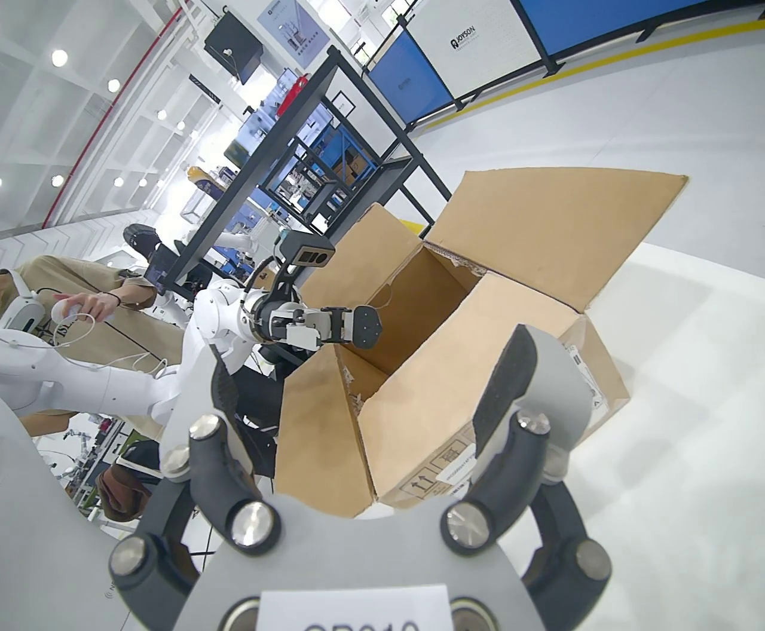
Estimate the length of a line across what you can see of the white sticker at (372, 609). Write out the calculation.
Real span ≈ 3.1 cm
Endpoints: (258, 614), (450, 607)
Span in the image = sqrt((450 - 258)^2 + (614 - 607)^2) = 192 px
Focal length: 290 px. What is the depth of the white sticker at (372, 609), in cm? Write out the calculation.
Depth = focal length * real span / span in the image = 290 * 3.1 / 192 = 4.7 cm
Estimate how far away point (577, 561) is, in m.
0.061
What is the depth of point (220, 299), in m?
0.414
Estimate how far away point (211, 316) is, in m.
0.417
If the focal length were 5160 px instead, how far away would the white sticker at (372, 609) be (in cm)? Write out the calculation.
Depth = focal length * real span / span in the image = 5160 * 3.1 / 192 = 83.3 cm
